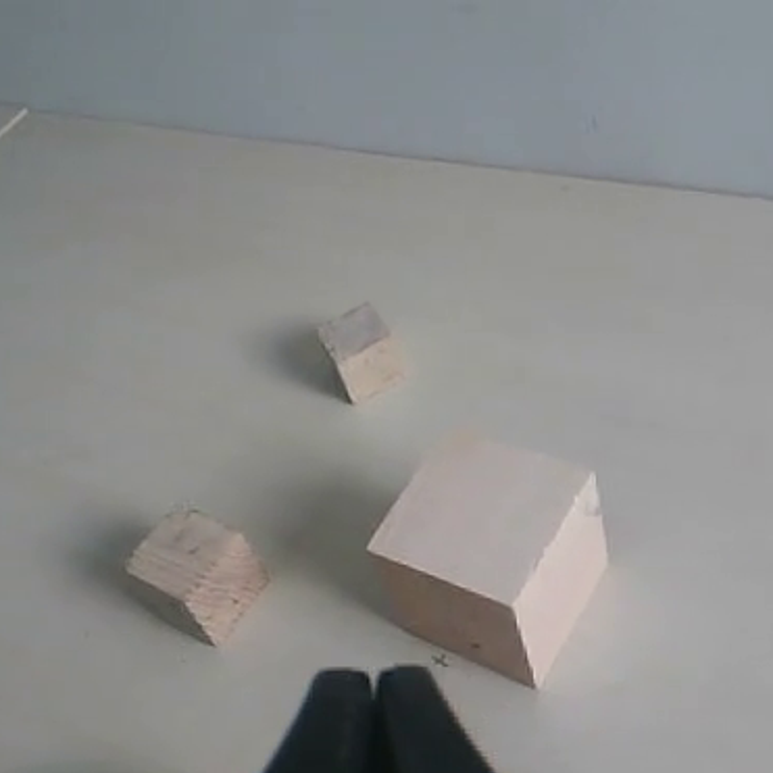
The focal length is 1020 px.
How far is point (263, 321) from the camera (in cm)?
73.1
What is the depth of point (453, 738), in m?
0.098
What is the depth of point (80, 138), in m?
0.969
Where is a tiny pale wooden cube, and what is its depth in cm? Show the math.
Pixel: (361, 348)
Edge pixels: (345, 315), (382, 390)
Span in the image = √((382 - 345)² + (390 - 315)²) = 84 px
True span ≈ 5.3 cm
Distance from the camera = focal length · true span / span in the image = 1020 · 5.3 / 84 = 64.4 cm
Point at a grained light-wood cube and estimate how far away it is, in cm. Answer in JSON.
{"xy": [486, 551], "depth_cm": 46.2}
